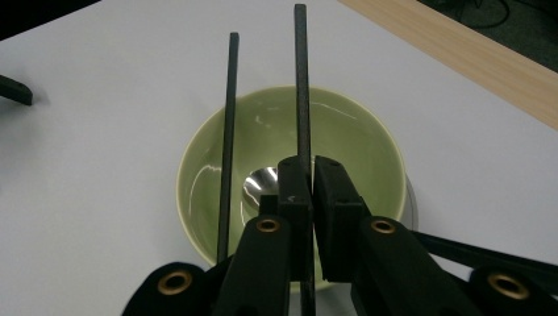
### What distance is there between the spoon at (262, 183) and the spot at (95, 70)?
roughly 23.8 cm

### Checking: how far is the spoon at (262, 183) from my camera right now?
roughly 20.6 cm

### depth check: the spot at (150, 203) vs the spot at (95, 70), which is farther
the spot at (95, 70)

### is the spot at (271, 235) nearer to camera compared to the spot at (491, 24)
yep

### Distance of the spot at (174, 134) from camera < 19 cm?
nope

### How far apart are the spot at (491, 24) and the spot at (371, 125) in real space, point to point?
roughly 154.3 cm

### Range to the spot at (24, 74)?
roughly 30.9 cm

